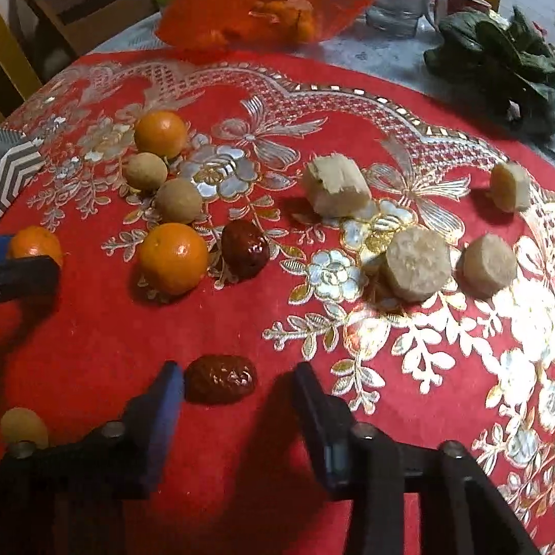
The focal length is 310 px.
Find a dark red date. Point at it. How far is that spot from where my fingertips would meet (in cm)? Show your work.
Where the fingertips would meet: pixel (236, 375), depth: about 12.9 cm
Dark red date: pixel (221, 378), depth: about 11.6 cm
Ahead = object depth - fingertip depth = 11.6 - 12.9 = -1.3 cm
Right of the fingertips: about -0.6 cm
Down from the fingertips: about -0.2 cm
Straight-line distance = sqrt(ahead^2 + right^2 + down^2) = sqrt((-1.3)^2 + (-0.6)^2 + (-0.2)^2) = 1.4 cm
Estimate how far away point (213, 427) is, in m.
0.122
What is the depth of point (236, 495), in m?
0.109
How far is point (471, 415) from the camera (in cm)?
10.3
